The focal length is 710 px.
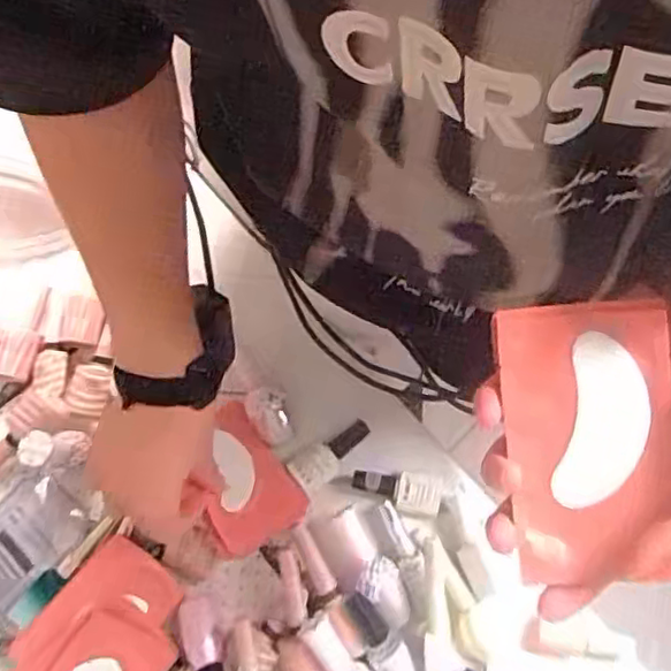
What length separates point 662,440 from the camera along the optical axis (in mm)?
286

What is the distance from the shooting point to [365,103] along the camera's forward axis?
291 millimetres

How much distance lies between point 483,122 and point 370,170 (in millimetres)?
99

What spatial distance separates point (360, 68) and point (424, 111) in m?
0.031

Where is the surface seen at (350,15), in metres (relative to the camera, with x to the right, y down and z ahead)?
(0.005, -0.117, 0.245)

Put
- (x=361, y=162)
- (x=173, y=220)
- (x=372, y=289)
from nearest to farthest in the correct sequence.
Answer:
(x=361, y=162) < (x=173, y=220) < (x=372, y=289)

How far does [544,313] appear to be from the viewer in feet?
0.968

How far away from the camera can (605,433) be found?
0.962ft

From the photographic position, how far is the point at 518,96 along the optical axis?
23.5 cm

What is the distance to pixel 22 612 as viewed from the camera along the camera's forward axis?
554mm

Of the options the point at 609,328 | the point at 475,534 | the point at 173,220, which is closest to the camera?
the point at 609,328

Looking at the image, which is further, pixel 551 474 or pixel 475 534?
pixel 475 534

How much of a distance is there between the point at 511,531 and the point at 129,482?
0.293 metres

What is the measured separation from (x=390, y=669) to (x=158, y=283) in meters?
0.315

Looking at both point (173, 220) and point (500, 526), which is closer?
point (500, 526)

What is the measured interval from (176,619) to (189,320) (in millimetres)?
239

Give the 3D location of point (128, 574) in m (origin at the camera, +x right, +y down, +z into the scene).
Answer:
(-0.149, 0.171, 0.553)

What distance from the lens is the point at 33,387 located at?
62.2 cm

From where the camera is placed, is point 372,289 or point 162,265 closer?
point 162,265

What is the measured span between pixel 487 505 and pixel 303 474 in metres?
0.144

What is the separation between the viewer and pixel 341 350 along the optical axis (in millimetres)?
567

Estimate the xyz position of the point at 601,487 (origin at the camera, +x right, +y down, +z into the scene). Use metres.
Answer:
(0.109, 0.061, 0.293)

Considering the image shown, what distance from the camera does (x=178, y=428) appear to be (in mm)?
480
